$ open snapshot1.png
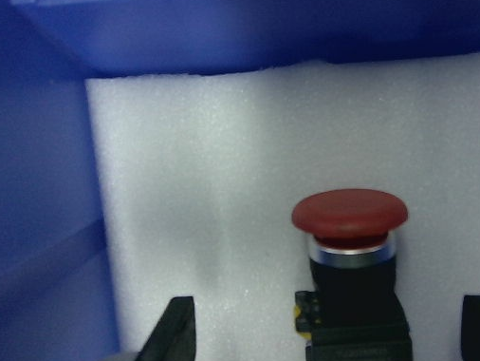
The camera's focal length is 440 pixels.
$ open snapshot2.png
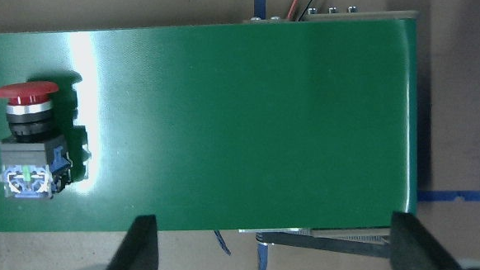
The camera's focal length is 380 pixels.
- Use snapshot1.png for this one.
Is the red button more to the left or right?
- Right
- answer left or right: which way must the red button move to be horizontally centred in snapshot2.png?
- Right
